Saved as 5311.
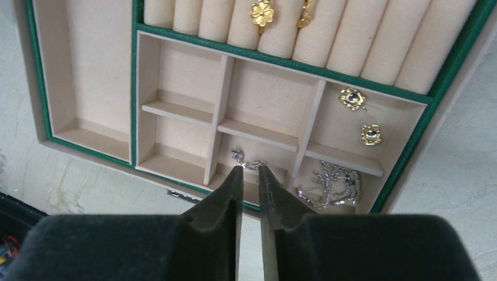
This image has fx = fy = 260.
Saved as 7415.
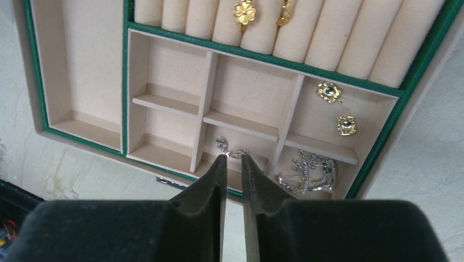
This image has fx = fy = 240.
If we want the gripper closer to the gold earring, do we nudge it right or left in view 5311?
right
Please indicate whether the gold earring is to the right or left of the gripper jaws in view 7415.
right
